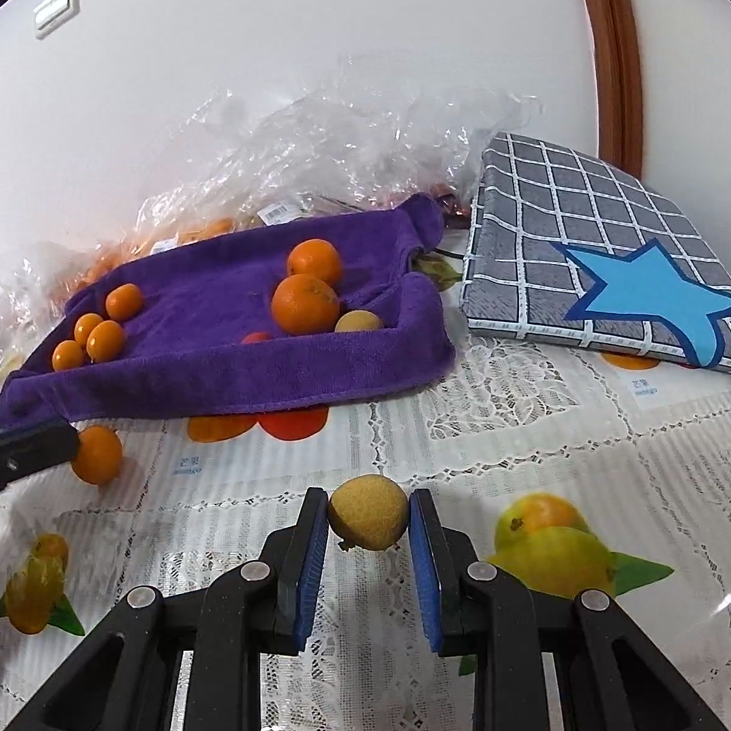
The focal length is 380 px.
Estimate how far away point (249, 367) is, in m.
0.181
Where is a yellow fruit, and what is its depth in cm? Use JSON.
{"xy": [369, 507], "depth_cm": 10.6}
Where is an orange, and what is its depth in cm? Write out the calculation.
Location: (304, 303)
Edges: (271, 304), (339, 304)
Apparent span = 339 − 271 = 68 px
Real span ≈ 4.0 cm
Depth = focal length × real span ÷ apparent span = 380 × 4.0 ÷ 68 = 22.4 cm
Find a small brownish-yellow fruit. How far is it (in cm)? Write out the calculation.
Location: (359, 319)
Edges: (337, 322), (380, 319)
Apparent span = √((380 − 337)² + (322 − 319)²) = 43 px
Real span ≈ 2.4 cm
Depth = focal length × real span ÷ apparent span = 380 × 2.4 ÷ 43 = 21.2 cm
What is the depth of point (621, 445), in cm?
14.7
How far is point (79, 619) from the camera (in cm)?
11.3
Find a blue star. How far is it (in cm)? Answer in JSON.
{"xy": [641, 286], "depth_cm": 20.2}
